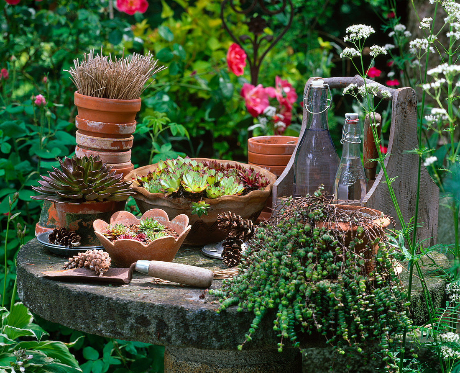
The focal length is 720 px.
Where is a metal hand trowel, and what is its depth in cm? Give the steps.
Location: (145, 268)
Opposite edges: (42, 272), (213, 274)
Size in the image = √((213 − 42)² + (274 − 272)²) = 171 px
Real size ≈ 30.2 cm
Depth = focal length × real size / size in the image = 720 × 30.2 / 171 = 127.2 cm
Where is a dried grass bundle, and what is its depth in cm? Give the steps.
Location: (113, 75)
Opposite edges: (70, 78), (165, 68)
Size in the image = √((165 − 70)² + (78 − 68)²) = 96 px
Real size ≈ 20.2 cm
Depth = focal length × real size / size in the image = 720 × 20.2 / 96 = 151.5 cm
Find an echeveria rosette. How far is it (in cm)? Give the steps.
Location: (82, 182)
Opposite edges: (32, 187), (128, 183)
Size in the image = √((128 − 32)² + (187 − 183)²) = 96 px
Real size ≈ 18.6 cm
Depth = focal length × real size / size in the image = 720 × 18.6 / 96 = 139.5 cm
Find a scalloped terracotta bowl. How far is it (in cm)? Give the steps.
Location: (217, 205)
Opposite edges: (136, 201), (264, 206)
Size in the image = √((264 − 136)² + (206 − 201)²) = 128 px
Real size ≈ 26.3 cm
Depth = focal length × real size / size in the image = 720 × 26.3 / 128 = 147.9 cm
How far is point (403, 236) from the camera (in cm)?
126.1
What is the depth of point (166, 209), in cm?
147.9
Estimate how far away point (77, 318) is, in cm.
125.5
